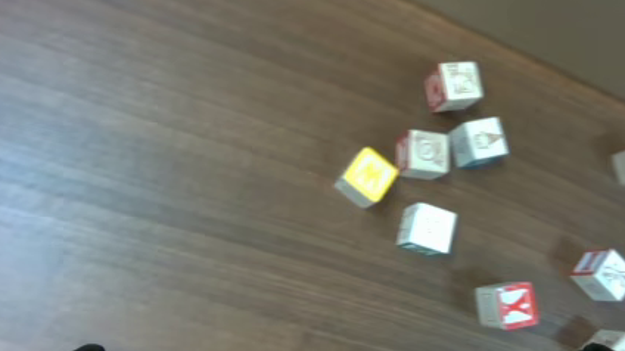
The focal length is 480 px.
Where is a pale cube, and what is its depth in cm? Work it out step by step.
Pixel: (479, 140)
Edge pixels: (473, 122), (484, 164)
Apparent size = √((484 − 473)² + (164 − 122)²) = 43 px
Real size ≈ 3.4 cm
Distance = focal length × real size ÷ apparent size = 480 × 3.4 ÷ 43 = 38.0 cm
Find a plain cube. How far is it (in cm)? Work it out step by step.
Pixel: (603, 275)
Edge pixels: (586, 293), (623, 256)
Apparent size = √((623 − 586)² + (293 − 256)²) = 52 px
Real size ≈ 4.0 cm
Distance = focal length × real size ÷ apparent size = 480 × 4.0 ÷ 52 = 36.9 cm
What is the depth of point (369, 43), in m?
0.389
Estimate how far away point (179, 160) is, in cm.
33.7
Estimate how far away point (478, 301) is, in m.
0.372
